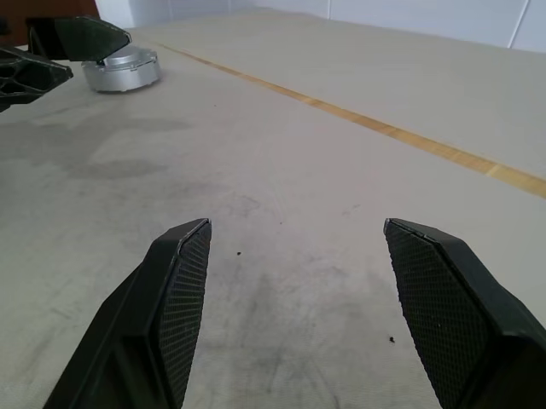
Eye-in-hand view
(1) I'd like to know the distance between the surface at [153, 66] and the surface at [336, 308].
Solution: 40.0 cm
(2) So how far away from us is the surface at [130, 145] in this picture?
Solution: 31.1 cm
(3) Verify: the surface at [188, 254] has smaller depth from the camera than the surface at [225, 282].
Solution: Yes
